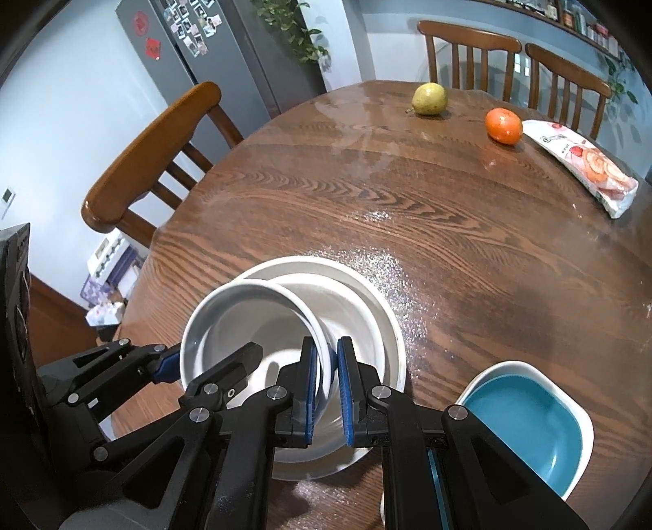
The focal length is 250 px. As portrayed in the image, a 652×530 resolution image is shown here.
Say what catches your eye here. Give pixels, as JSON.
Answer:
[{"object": "blue-lined square bowl", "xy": [526, 420]}]

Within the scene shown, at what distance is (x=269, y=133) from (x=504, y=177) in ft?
1.275

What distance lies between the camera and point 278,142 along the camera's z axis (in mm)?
375

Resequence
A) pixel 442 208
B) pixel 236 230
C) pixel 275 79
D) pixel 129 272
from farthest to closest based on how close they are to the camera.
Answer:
pixel 129 272 > pixel 275 79 > pixel 236 230 > pixel 442 208

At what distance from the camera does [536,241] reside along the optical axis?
0.185 m

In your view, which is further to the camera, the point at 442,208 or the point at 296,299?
the point at 442,208

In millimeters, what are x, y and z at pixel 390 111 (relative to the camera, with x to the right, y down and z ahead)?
(115, -288, 352)

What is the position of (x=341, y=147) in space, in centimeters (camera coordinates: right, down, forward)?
(2.5, -18.6, 32.0)

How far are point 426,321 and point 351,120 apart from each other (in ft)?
1.137

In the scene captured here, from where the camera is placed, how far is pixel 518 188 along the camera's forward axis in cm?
21.9

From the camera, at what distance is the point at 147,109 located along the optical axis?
101.1 centimetres

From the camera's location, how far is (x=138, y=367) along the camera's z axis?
10.1 centimetres

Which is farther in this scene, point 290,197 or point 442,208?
point 290,197

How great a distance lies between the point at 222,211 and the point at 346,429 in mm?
316

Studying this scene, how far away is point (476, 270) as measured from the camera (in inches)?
7.52

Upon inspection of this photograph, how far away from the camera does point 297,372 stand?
91 millimetres

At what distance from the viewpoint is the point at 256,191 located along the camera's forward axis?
12.42 inches

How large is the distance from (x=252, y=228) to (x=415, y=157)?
0.723ft
